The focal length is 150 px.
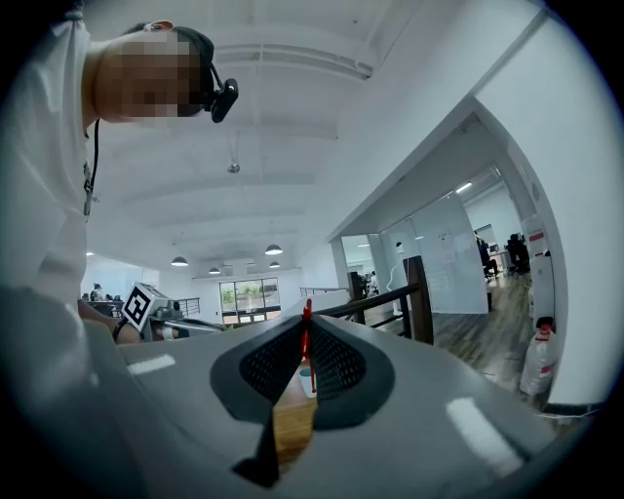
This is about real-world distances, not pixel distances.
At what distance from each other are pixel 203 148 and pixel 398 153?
3247mm

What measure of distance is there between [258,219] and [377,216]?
4.018 meters

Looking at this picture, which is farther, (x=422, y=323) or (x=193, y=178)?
(x=193, y=178)

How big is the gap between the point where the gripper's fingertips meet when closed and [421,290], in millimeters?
1739

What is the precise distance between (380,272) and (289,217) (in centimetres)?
371.4

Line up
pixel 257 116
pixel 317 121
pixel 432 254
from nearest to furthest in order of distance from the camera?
pixel 257 116, pixel 317 121, pixel 432 254

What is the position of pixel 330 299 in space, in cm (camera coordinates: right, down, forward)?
(41.5, 104.5, 269.6)

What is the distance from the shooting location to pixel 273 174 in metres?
3.390

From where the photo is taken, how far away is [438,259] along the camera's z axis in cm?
275.6

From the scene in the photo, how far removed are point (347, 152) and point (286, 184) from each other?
74.08 inches

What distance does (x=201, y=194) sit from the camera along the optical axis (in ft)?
11.013

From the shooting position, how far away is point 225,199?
383.4cm

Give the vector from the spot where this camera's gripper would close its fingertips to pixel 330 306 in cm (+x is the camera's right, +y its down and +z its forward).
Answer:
(41.7, 110.9, 253.4)

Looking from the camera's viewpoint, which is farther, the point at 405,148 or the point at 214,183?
the point at 214,183

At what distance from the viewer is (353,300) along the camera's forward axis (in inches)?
103.66

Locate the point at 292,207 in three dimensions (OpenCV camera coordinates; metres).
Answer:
(-0.534, -1.326, 4.979)

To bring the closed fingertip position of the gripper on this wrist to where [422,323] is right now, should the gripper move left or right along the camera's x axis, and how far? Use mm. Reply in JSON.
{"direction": "right", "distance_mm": 1205}

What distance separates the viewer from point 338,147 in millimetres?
2418

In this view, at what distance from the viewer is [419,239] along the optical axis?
3237 millimetres

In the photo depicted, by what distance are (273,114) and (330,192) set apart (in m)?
1.854

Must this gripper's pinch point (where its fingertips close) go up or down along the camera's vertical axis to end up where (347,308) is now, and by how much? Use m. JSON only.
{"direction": "down", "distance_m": 0.450}

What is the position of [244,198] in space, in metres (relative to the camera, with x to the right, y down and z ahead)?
(-1.850, -1.357, 3.937)

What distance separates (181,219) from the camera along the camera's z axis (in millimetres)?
4033

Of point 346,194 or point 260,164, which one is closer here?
point 346,194

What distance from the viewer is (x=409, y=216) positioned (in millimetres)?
3485

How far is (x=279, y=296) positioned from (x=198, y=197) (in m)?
5.273

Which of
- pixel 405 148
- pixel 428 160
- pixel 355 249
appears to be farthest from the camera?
pixel 355 249
